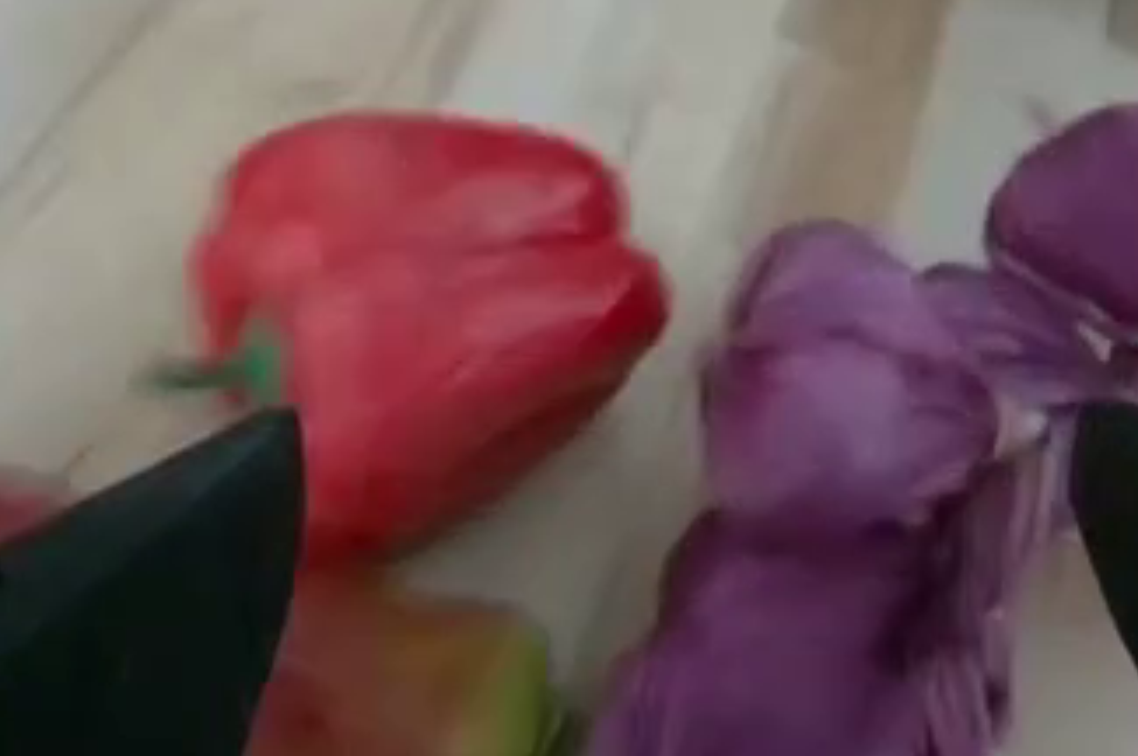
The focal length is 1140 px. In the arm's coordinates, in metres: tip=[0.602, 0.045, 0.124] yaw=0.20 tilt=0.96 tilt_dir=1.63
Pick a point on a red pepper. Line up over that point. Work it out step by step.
Red pepper: pixel (428, 295)
Spot straight below the gripper: (539, 690)
Offset right in the image ≈ -0.025 m
Offset up in the image ≈ 0.050 m
Image right, in the arm's axes = (cos(yaw), sin(yaw)) = (cos(0.20), sin(0.20)) = (0.980, 0.199)
Image up, in the arm's axes = (-sin(yaw), cos(yaw)) = (-0.199, 0.980)
Move = offset right × image right + offset up × image up = -0.025 × (0.980, 0.199) + 0.050 × (-0.199, 0.980) = (-0.034, 0.044) m
Target = tip + move = (0.602, 0.045) + (-0.034, 0.044) = (0.568, 0.089) m
Length of the move = √((-0.034)² + 0.044²) = 0.056 m
Lined up to begin with (within 0.02 m)? 0.056 ≥ 0.02, so no
